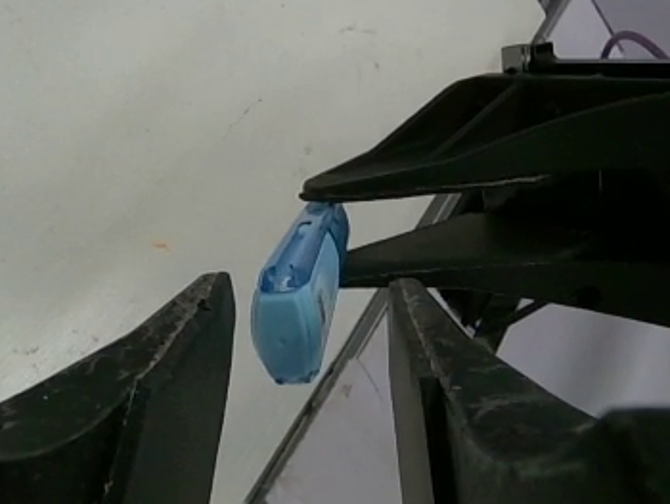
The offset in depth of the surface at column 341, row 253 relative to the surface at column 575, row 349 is -48.5 centimeters.
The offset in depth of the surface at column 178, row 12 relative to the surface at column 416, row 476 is 35.4 centimeters.
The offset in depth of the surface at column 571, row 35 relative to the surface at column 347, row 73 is 19.4 centimeters.
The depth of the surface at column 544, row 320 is 67.1 centimeters.
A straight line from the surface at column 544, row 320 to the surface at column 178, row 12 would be 41.3 centimeters long.
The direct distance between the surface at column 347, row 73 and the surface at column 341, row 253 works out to 35.3 centimeters.
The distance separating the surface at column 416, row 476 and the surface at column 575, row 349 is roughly 63.8 centimeters.
